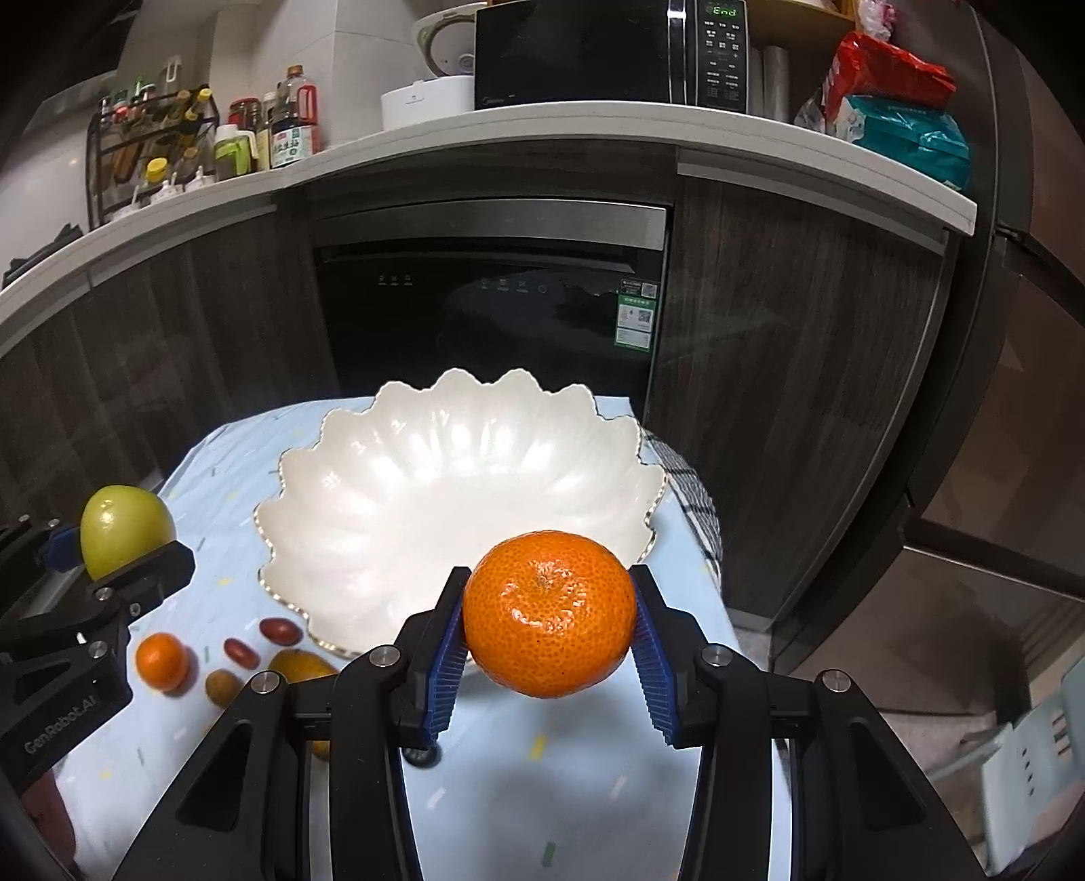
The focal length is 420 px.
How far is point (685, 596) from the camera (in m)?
0.264
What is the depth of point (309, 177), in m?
0.458
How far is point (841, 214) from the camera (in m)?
0.287
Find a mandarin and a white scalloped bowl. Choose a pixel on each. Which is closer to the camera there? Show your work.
Mandarin: at (548, 604), depth ≈ 8.9 cm
White scalloped bowl: at (408, 487), depth ≈ 35.1 cm
Depths: 8.9 < 35.1
Answer: mandarin
